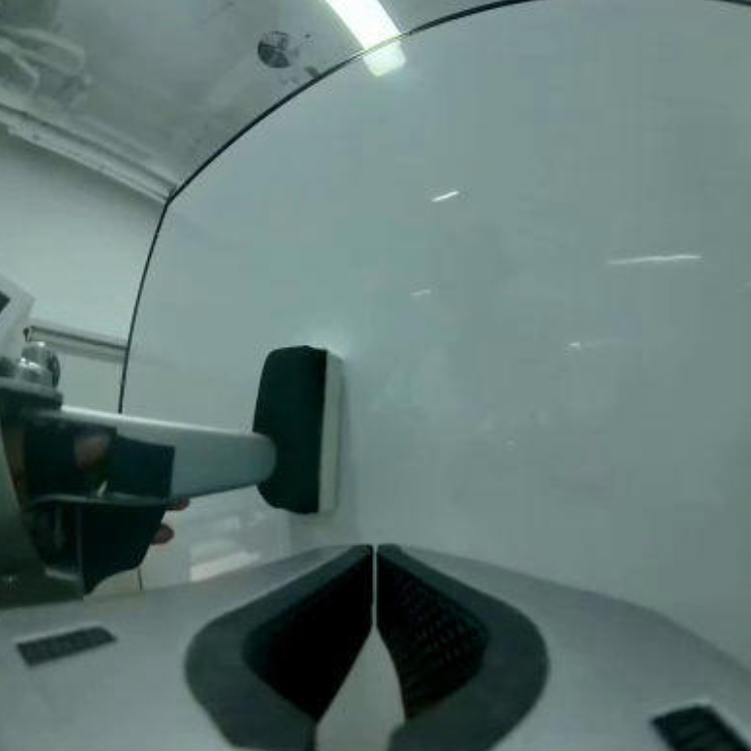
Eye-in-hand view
the eraser real-world length (centimetres): 11
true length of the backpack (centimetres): backpack not visible
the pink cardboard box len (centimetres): no pink cardboard box visible
